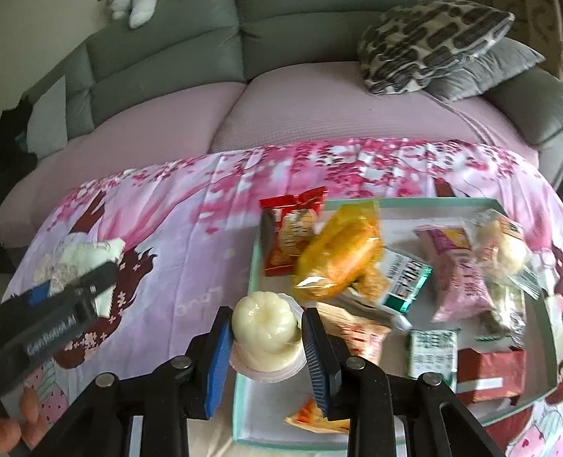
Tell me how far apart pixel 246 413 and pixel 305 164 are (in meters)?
0.32

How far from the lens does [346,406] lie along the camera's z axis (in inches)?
2.34

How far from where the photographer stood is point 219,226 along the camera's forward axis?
12.29 inches

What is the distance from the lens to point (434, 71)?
1.343 feet

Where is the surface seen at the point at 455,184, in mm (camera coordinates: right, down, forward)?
(245, -65, 300)

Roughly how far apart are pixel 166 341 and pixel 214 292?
0.07m

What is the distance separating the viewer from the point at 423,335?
0.17 m

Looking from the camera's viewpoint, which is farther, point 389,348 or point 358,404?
point 389,348

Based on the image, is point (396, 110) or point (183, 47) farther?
point (183, 47)

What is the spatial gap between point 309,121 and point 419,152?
21.0 cm

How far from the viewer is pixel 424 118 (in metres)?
0.42

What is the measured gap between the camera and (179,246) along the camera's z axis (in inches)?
11.89

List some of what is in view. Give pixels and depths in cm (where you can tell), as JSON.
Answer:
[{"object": "teal-rimmed tray", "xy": [247, 439]}, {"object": "pink cartoon cloth", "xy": [176, 253], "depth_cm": 29.6}, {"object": "red packet", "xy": [292, 230], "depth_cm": 23.4}, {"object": "cream jelly cup", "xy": [265, 339], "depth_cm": 10.1}, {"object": "yellow bag", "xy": [337, 254], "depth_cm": 19.6}]

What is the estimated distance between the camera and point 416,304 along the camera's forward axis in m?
0.20

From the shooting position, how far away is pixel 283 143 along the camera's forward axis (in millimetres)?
435

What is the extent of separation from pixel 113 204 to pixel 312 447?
0.46 metres

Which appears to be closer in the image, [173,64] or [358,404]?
[358,404]

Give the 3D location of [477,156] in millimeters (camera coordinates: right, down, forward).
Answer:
(331, -127, 330)
